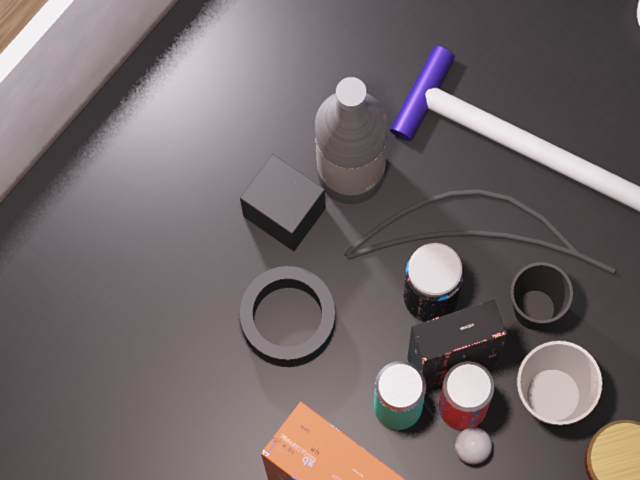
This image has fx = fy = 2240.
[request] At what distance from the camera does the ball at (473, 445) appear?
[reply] 2.41 m
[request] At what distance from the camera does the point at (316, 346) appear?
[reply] 2.43 m
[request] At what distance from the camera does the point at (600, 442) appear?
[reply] 2.41 m
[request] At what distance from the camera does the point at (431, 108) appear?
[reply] 2.53 m
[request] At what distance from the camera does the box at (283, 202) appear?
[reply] 2.43 m
